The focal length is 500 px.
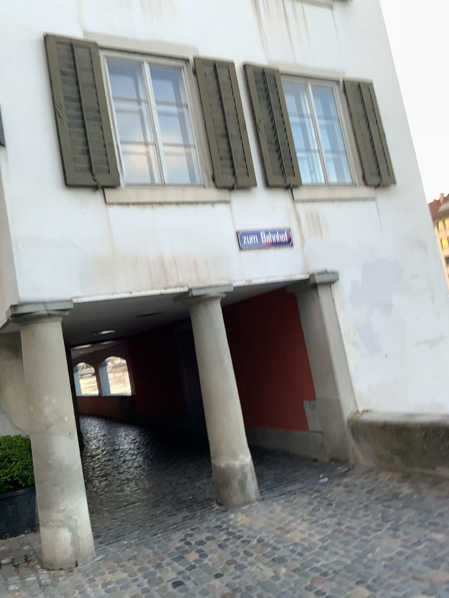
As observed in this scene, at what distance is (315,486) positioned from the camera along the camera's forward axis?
4.95 metres

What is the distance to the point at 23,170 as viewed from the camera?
14.7ft

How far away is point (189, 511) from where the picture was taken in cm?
480

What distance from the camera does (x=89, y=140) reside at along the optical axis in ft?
15.6

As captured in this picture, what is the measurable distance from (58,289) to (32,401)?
992 mm

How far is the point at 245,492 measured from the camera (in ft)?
15.6

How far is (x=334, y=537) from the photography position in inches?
149

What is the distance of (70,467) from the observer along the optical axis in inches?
168

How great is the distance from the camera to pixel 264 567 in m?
3.50

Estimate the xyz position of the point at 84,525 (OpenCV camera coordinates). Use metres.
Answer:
(-1.17, 1.96, 4.20)

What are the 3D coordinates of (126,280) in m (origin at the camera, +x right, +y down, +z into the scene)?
(-0.93, -0.12, 4.79)

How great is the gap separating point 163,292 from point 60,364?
119cm

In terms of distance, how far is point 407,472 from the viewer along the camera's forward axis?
4969 mm

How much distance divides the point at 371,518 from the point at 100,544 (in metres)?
2.31

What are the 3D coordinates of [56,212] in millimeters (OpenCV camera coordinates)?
(-1539, -736, 4598)
